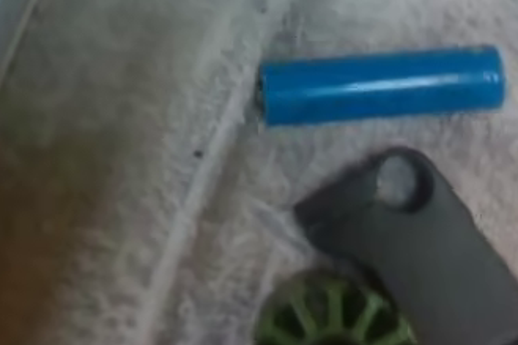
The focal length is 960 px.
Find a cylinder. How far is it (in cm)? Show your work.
Location: (392, 84)
Edge pixels: (260, 95), (505, 76)
Size in pixels = √((505 − 260)² + (95 − 76)²) = 246 px
Physical size ≈ 6.4 cm
Distance from the camera = focal length × physical size ÷ size in pixels = 960 × 6.4 ÷ 246 = 25.0 cm
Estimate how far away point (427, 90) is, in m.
0.251
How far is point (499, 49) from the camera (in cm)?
26.3
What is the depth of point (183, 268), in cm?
25.9
